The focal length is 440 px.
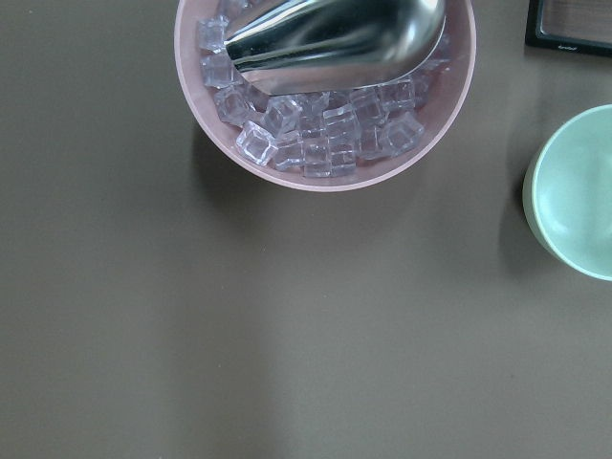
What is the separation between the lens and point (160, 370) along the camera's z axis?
0.385 meters

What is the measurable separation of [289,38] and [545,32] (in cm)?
23.7

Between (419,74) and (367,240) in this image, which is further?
(367,240)

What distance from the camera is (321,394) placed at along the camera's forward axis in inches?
15.21

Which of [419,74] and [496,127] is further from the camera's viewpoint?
[496,127]

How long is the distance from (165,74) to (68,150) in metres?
0.108

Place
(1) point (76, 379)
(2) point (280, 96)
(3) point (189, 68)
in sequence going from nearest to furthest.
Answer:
(3) point (189, 68), (2) point (280, 96), (1) point (76, 379)

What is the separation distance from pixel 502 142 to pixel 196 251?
11.22 inches

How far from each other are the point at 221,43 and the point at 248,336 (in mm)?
237

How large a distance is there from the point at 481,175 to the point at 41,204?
0.385 meters

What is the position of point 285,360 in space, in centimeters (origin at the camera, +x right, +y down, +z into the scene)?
(-1.9, 11.5, 38.6)

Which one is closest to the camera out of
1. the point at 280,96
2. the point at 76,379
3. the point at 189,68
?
the point at 189,68

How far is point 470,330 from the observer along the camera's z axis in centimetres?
38.8

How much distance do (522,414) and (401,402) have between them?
4.25 inches

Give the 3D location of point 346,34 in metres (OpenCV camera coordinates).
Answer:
(0.026, -0.129, 0.294)

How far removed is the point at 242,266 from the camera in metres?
0.386

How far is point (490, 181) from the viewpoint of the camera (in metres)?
0.389

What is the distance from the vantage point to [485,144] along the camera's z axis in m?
0.390

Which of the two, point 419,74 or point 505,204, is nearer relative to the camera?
point 419,74

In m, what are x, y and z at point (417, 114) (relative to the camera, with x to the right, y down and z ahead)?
(0.083, -0.086, 0.333)

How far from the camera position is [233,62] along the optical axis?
0.310 meters

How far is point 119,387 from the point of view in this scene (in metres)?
0.384

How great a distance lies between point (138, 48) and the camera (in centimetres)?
38.6
